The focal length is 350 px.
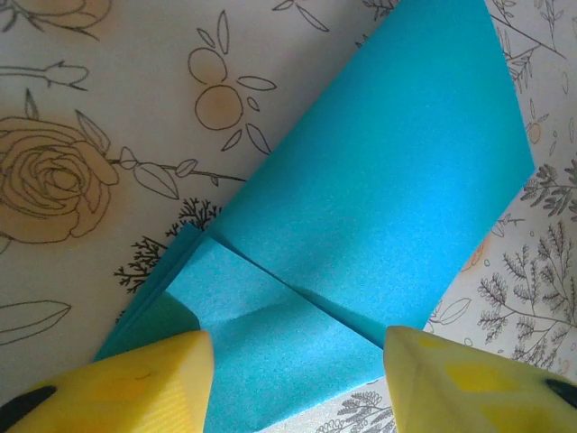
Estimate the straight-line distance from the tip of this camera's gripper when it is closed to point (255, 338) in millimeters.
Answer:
13

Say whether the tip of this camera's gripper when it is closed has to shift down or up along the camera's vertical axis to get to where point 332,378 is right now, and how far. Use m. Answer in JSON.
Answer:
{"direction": "down", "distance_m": 0.019}

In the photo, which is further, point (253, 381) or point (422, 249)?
point (422, 249)

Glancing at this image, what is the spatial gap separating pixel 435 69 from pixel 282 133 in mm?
55

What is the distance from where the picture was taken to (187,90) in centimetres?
8.5

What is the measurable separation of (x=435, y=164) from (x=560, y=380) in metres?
0.073

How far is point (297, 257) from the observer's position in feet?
0.330

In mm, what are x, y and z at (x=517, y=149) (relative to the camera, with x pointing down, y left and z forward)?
(-28, -92, 141)

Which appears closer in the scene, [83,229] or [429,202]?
[83,229]

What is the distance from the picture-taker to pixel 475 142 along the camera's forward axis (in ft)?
0.416

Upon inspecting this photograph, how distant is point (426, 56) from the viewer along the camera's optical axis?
0.355ft

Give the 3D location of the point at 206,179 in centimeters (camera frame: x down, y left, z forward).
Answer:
(-1.0, 2.2, 9.0)

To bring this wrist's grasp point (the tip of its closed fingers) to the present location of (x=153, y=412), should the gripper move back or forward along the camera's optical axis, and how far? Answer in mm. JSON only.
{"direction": "back", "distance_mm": 35}

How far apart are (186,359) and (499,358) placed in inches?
2.58

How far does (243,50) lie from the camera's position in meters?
0.091

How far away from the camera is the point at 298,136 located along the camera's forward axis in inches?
3.83

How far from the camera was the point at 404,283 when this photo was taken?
124 millimetres

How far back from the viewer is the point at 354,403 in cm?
12.7

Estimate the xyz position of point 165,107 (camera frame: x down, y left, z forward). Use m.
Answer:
(-0.026, 0.030, 0.083)

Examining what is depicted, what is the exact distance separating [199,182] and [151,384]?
47mm

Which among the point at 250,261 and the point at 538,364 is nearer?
the point at 250,261

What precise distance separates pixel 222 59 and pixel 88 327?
73 millimetres

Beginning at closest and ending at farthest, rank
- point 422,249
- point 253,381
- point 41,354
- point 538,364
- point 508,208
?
point 41,354
point 253,381
point 422,249
point 508,208
point 538,364

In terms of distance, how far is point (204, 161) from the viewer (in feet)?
0.294

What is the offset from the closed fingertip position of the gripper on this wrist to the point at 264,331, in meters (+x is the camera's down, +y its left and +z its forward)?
(-0.002, 0.009, 0.006)

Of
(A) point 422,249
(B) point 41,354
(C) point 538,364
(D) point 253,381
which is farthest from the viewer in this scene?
(C) point 538,364

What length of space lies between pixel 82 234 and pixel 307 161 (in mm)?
58
